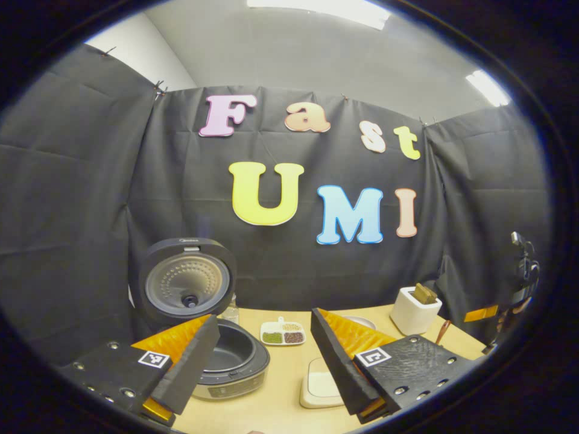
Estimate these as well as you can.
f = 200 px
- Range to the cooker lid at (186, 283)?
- About 39.9 cm
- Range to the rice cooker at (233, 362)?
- About 35.2 cm
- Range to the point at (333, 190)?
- About 95.4 cm
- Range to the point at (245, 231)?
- About 87.1 cm
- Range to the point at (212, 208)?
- About 84.8 cm
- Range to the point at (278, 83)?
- About 95.7 cm
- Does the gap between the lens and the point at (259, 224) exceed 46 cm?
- Yep
